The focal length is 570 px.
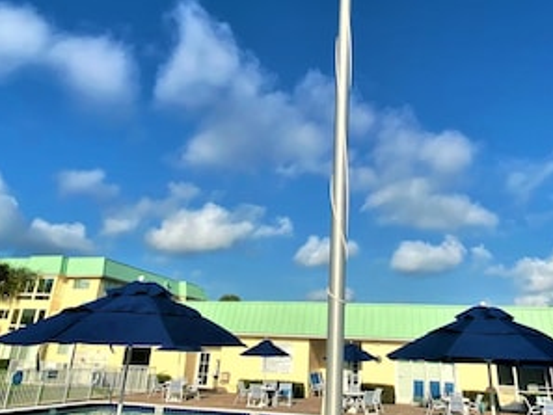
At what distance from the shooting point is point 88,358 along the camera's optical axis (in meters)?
41.1

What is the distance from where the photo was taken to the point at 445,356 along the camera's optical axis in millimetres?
7266

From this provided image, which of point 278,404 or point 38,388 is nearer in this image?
point 38,388

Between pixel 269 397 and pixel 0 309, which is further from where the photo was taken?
pixel 0 309

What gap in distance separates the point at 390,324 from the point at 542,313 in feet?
27.1

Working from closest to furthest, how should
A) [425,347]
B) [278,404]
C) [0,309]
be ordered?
[425,347], [278,404], [0,309]

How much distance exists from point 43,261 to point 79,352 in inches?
500

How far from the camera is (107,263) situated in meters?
50.5

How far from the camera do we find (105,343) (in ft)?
21.4

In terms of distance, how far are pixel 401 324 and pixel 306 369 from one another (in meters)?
6.02

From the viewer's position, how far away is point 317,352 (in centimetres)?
3477

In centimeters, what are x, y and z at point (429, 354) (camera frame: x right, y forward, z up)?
(207, 775, -194)

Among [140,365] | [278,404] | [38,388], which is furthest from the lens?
[140,365]

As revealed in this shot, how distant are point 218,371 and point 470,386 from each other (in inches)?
572

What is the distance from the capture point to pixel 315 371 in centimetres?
3452

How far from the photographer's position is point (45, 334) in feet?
22.7

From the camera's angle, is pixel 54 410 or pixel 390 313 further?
pixel 390 313

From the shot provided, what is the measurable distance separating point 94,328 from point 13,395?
54.2ft

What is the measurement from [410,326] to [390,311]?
5.06 ft

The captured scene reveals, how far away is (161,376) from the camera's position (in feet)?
114

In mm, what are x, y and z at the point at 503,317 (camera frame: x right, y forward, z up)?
(3151, 7873, -1490)

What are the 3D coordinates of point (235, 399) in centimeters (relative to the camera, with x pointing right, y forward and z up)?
(-191, 2926, -928)

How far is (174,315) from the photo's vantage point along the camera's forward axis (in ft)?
23.0
